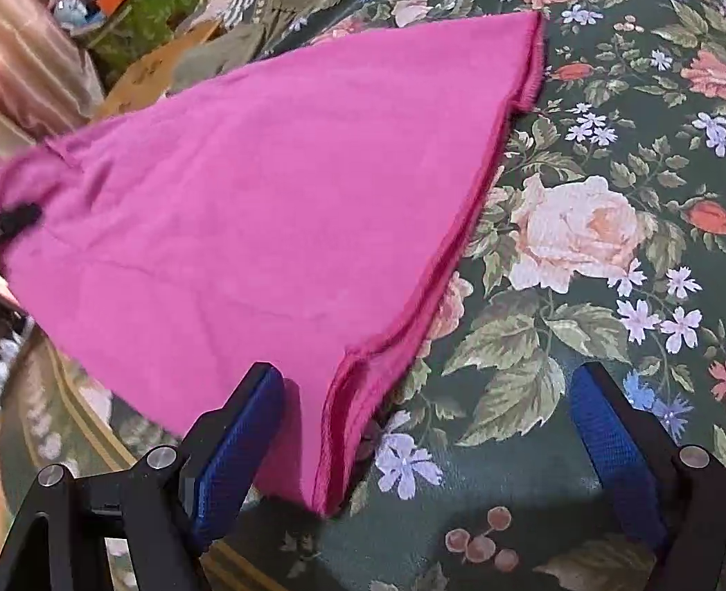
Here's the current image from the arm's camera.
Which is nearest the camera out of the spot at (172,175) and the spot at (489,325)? The spot at (489,325)
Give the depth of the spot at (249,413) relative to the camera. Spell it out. Ninety-five millimetres
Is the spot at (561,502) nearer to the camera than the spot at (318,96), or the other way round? The spot at (561,502)
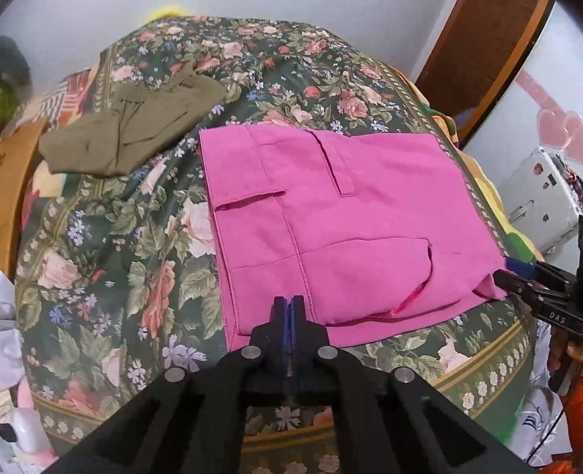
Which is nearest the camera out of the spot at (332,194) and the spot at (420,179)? The spot at (332,194)
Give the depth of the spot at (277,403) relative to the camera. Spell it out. Sixty-two millimetres
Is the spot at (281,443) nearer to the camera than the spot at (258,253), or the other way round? The spot at (281,443)
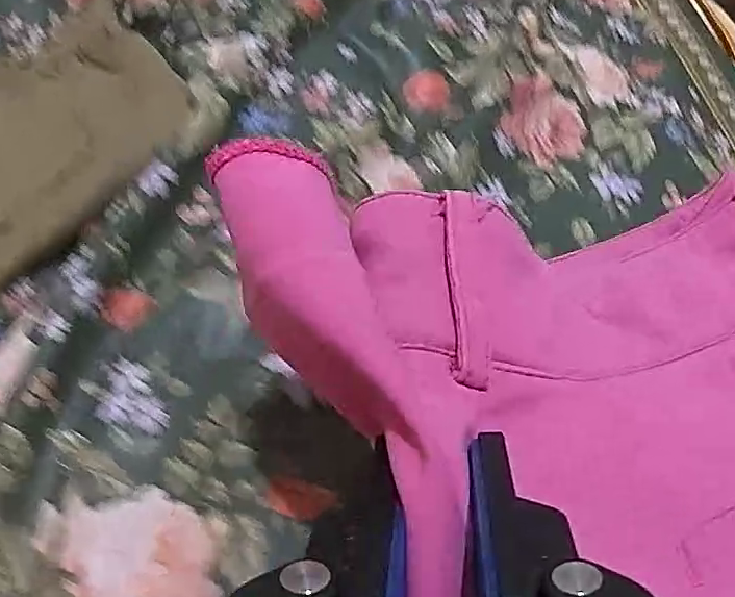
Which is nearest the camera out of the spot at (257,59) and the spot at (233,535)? The spot at (233,535)
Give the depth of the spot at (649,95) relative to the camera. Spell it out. Three hundred eighty-three millimetres
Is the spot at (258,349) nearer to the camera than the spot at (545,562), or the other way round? The spot at (545,562)
